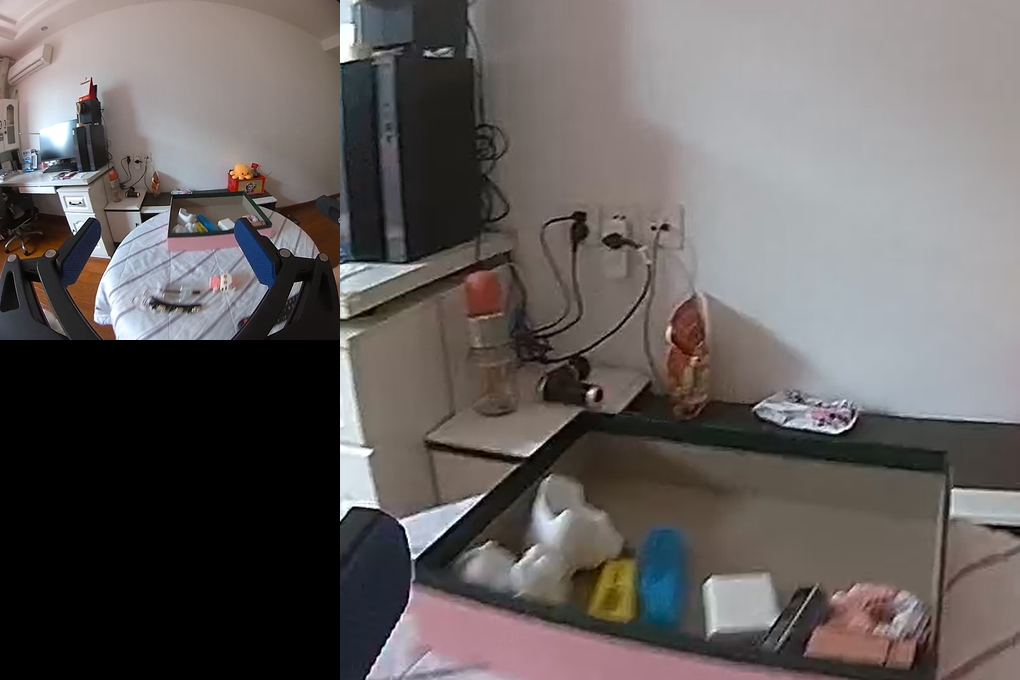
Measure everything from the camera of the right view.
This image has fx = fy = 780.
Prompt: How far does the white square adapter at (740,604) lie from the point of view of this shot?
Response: 0.41 meters.

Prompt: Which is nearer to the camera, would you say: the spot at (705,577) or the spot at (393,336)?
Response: The spot at (705,577).

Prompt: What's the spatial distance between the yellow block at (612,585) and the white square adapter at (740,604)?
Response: 0.08 meters.

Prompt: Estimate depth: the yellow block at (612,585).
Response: 0.45 meters.

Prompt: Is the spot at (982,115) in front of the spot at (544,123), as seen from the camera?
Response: Yes.

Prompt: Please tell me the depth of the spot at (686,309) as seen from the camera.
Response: 1.45 meters.

